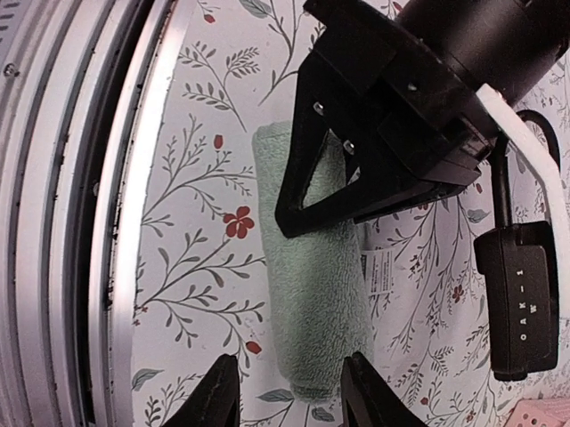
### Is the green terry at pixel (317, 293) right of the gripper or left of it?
right

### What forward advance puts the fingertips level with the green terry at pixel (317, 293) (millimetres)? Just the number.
51

